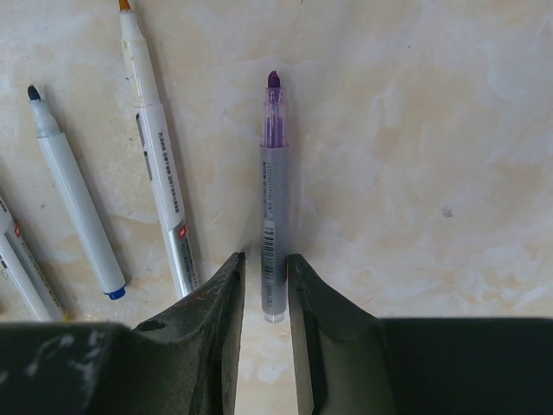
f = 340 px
Input: How far is the surface at (403, 335) from me, looking through this camera?
Output: About 3.5 centimeters
Input: Please tell me the depth of the surface at (105, 153) as seen from the camera.
Output: About 12.8 centimeters
Input: depth of the surface at (22, 152)
Output: About 12.6 centimeters
Input: Estimate the distance from the camera to the surface at (291, 38).
Output: About 11.8 centimeters
Input: What is the depth value of the surface at (164, 73)?
Output: About 11.9 centimeters
Input: Camera-to-surface at (346, 43) range?
Output: About 12.0 centimeters
Input: what depth is the surface at (61, 124) at
Output: About 12.3 centimeters
